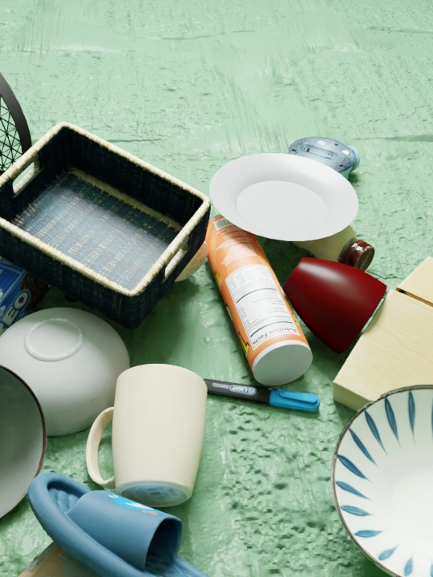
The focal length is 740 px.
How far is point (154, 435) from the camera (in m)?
0.60
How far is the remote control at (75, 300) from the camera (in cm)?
82.8
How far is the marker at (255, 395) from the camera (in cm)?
72.6
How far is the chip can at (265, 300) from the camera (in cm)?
79.3
